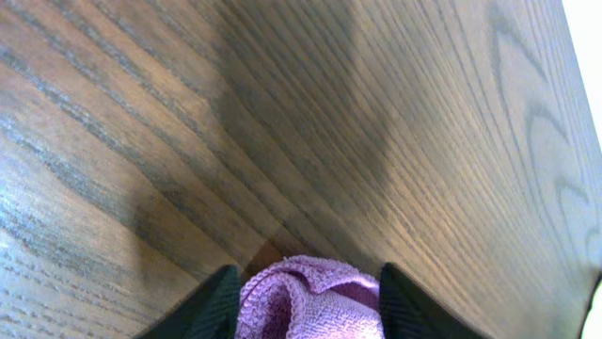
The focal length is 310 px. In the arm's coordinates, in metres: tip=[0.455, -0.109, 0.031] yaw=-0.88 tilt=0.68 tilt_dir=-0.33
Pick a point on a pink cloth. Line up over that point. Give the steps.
Pink cloth: pixel (310, 298)
Where the gripper would land: (246, 241)
Gap right in the image ~ 0.011 m
Gap up in the image ~ -0.014 m
Image right, in the arm's axes = (cos(yaw), sin(yaw)) = (cos(-0.88), sin(-0.88)) = (0.637, -0.771)
Image up, in the arm's axes = (-sin(yaw), cos(yaw)) = (0.771, 0.637)
Move = gap right * image right + gap up * image up = 0.011 * (0.637, -0.771) + (-0.014) * (0.771, 0.637) = (-0.004, -0.017) m
New position = tip + move = (0.455, -0.109) + (-0.004, -0.017) = (0.451, -0.126) m
Distance to move = sqrt((-0.004)**2 + (-0.017)**2) = 0.017 m
Already lined up (within 0.02 m)? 0.017 < 0.02, so yes
